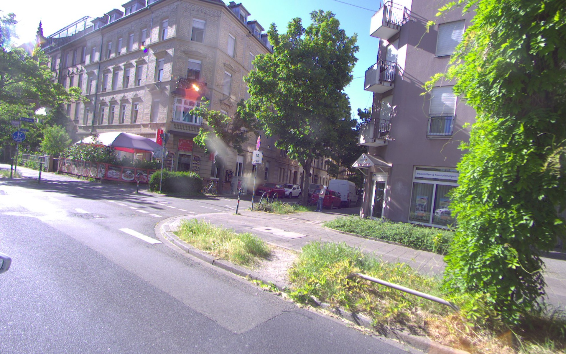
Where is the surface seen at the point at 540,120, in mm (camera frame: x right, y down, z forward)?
(2870, -698, 3260)

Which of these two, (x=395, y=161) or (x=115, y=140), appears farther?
(x=115, y=140)

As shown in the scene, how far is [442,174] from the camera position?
514 inches

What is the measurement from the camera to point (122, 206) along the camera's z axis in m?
10.4

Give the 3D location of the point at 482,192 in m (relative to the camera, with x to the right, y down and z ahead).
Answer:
(2.56, 0.10, 3.76)

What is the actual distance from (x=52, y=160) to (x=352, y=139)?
95.3 ft

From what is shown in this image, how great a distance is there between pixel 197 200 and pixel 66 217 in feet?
30.5

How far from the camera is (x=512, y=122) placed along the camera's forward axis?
346 cm

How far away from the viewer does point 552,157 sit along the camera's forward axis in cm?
331

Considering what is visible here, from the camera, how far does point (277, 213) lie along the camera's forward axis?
526 inches

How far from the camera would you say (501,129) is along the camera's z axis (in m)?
3.76

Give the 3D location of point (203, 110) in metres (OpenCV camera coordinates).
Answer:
(-6.01, -5.30, 21.61)

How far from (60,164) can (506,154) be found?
92.4ft

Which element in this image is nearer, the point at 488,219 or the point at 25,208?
the point at 488,219

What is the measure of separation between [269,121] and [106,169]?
11728 mm

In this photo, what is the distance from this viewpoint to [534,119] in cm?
339

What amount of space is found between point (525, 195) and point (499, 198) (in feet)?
0.84

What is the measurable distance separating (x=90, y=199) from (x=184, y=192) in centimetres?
707

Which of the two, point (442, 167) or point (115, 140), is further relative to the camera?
point (115, 140)

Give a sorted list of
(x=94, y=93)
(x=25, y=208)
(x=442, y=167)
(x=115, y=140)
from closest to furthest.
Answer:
(x=25, y=208) → (x=442, y=167) → (x=115, y=140) → (x=94, y=93)

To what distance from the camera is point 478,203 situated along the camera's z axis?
3759mm

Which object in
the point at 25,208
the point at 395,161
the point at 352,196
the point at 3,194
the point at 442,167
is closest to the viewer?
the point at 25,208

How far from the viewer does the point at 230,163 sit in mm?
29325
